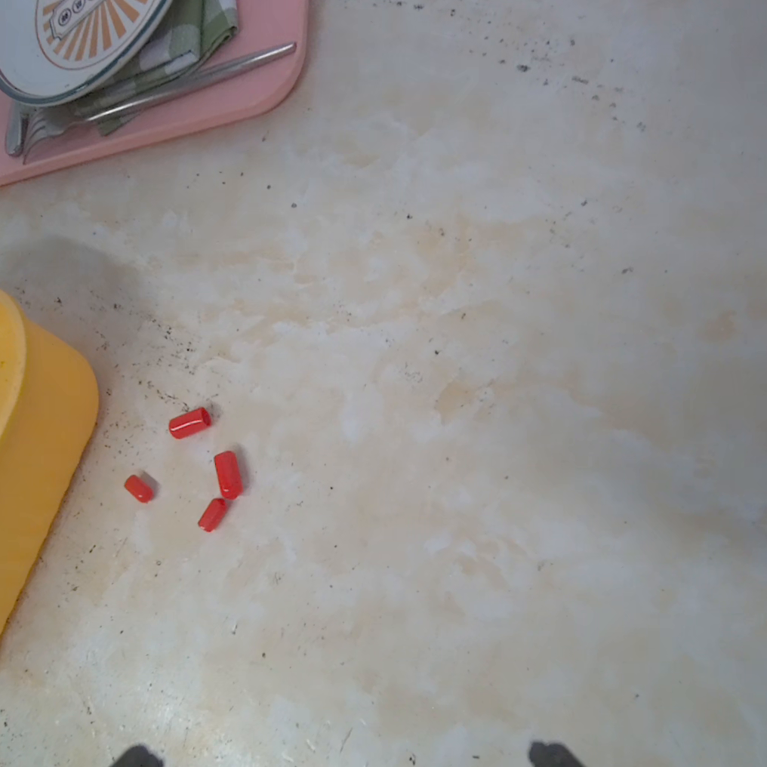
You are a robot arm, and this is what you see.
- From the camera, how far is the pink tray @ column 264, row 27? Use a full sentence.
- From the lens, the pink tray is about 12.8 inches away.
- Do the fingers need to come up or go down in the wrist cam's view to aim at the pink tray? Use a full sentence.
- In the gripper's camera frame, the direction toward the pink tray is up.
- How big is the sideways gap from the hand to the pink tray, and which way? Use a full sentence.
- The left-right offset of the pink tray with respect to the end effector is 2.3 inches to the left.
